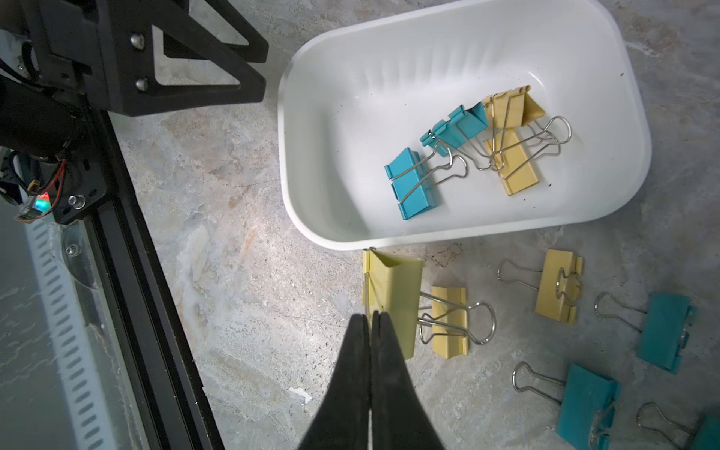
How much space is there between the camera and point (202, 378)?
0.24 m

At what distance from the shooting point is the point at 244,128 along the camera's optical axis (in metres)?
0.28

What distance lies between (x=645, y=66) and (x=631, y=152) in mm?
145

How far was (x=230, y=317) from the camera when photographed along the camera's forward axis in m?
0.24

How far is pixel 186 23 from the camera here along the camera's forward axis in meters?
0.13

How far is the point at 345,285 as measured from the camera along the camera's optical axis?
23.3 cm

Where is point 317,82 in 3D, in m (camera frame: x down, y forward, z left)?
(-0.116, 0.225, 0.044)

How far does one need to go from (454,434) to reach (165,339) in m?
0.28

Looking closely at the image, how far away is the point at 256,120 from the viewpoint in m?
0.28

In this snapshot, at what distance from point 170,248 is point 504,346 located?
33.3 cm

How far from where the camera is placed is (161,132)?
301mm

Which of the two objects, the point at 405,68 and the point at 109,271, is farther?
the point at 109,271

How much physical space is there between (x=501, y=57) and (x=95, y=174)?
0.44 meters

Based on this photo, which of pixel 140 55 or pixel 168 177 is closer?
pixel 140 55

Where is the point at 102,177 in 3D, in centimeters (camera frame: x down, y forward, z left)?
(-4.6, 28.4, 29.8)

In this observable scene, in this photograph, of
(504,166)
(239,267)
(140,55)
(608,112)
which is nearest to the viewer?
(140,55)

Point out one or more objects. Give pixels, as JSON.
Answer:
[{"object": "yellow binder clip", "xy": [394, 296]}]

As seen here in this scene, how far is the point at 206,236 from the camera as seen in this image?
10.47 inches
